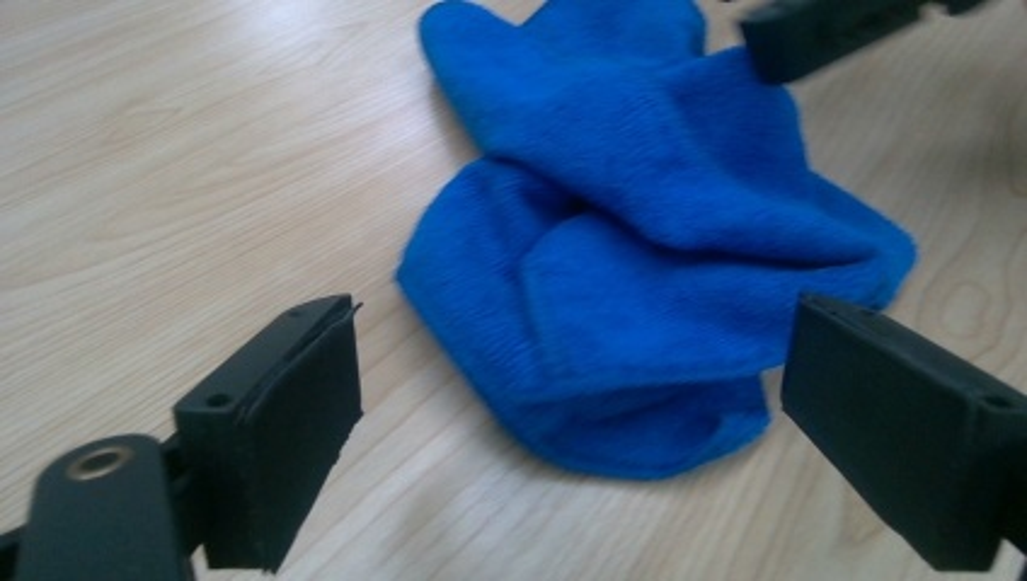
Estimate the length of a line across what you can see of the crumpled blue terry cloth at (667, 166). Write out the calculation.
Physical span ≈ 12.5 cm
Opposite edges: (437, 337), (796, 72)
Apparent span = √((796 - 437)² + (337 - 72)²) = 446 px
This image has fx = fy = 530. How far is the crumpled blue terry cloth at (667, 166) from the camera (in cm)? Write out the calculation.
Depth = focal length · physical span / apparent span = 530 · 12.5 / 446 = 14.9 cm
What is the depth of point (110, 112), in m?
0.23
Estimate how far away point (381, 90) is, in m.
0.23
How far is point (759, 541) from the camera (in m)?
0.12
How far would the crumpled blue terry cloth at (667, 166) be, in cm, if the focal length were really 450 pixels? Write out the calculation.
Depth = focal length · physical span / apparent span = 450 · 12.5 / 446 = 12.6 cm
